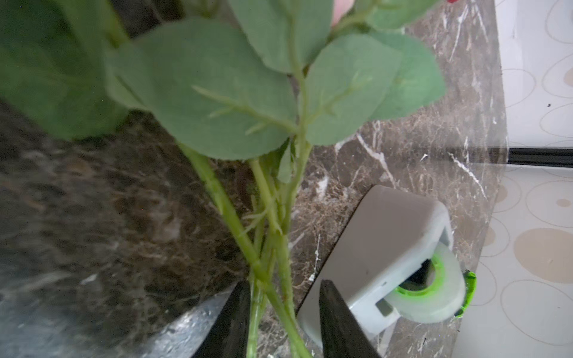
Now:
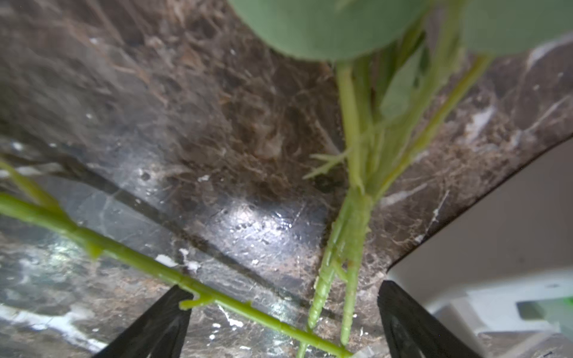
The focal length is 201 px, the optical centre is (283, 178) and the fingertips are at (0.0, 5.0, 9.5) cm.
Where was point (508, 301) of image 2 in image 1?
[371, 304]
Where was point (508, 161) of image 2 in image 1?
[347, 207]
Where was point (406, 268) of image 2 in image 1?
[308, 306]
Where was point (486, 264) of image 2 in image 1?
[353, 282]
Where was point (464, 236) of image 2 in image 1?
[337, 265]
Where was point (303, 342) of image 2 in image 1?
out of view
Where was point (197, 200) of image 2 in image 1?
[78, 308]
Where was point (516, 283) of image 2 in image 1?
[369, 289]
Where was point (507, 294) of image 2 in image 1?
[369, 300]
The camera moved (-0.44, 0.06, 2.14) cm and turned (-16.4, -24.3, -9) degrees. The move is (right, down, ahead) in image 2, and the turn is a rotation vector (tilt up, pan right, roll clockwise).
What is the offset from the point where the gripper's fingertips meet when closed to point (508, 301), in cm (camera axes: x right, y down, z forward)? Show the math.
Same point in image 1: (371, 304)
Lens distortion: small
With the camera's turn undone = (371, 304) rotated by (16.4, 24.3, 9) degrees = (454, 278)
Disparity in x = 454 − 508 = -54 px
Pixels from centre = 454 − 283 = 171 px
Depth = (focal length × move right − pixels from centre × move ahead) / disparity = (201 × (-0.44) − 171 × 2.14) / (-54) = (-88.44 − 365.94) / (-54) = -454.38 / (-54) = 8.4 cm
Right of the camera ≈ 9.5 cm
Down from the camera ≈ 4.8 cm
From the fingertips = (right, down, depth) − fingertips = (9.5, 4.8, 8.4) − (0.0, 5.0, 9.5) = (9.5, -0.2, -1.1) cm
Would closing now pinch that exact spot? no
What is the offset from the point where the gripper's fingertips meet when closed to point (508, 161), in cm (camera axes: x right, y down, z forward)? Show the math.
Same point in image 1: (347, 207)
Lens distortion: small
With the camera's turn undone = (347, 207) rotated by (16.4, 24.3, 9) degrees = (460, 169)
Disparity in x = 460 − 508 = -48 px
Pixels from centre = 460 − 283 = 177 px
Depth = (focal length × move right − pixels from centre × move ahead) / disparity = (201 × (-0.44) − 177 × 2.14) / (-48) = (-88.44 − 378.78) / (-48) = -467.22 / (-48) = 9.7 cm
Right of the camera = (x − centre x) × depth / focal length = (508 − 283) × 9.7 / 201 = 10.9 cm
Down from the camera = (y − centre y) × depth / focal length = (161 − 178) × 9.7 / 201 = -0.8 cm
From the fingertips = (right, down, depth) − fingertips = (10.9, -0.8, 9.7) − (0.0, 5.0, 9.5) = (10.9, -5.8, 0.2) cm
Would closing now pinch that exact spot? no
